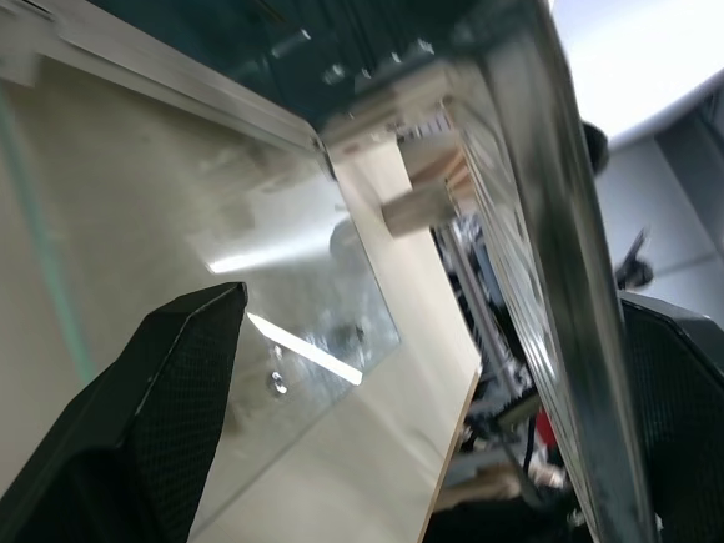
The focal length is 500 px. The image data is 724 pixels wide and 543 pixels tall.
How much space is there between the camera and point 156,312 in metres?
0.077

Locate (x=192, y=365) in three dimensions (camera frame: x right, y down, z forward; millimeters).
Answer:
(-25, 14, 74)

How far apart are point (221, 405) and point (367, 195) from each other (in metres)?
0.429

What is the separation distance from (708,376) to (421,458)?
13.36 inches

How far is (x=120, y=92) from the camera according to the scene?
0.624 feet

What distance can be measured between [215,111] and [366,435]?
0.201 meters

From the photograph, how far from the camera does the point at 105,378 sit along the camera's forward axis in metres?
0.064

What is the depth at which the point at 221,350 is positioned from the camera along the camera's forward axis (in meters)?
0.086

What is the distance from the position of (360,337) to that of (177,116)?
0.182m

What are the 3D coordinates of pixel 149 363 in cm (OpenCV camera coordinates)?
(-2.8, 1.2, 6.6)

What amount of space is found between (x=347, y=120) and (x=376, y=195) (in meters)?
0.195

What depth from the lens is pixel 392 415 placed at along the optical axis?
0.350 meters

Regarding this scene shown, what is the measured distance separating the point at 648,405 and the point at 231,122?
23.0 cm

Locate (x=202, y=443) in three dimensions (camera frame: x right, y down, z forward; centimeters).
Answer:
(-2.5, 2.7, 7.7)

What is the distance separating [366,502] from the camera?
27.1 centimetres

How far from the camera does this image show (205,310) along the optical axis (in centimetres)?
8.1

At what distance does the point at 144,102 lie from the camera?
0.666ft

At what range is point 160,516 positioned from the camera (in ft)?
0.209
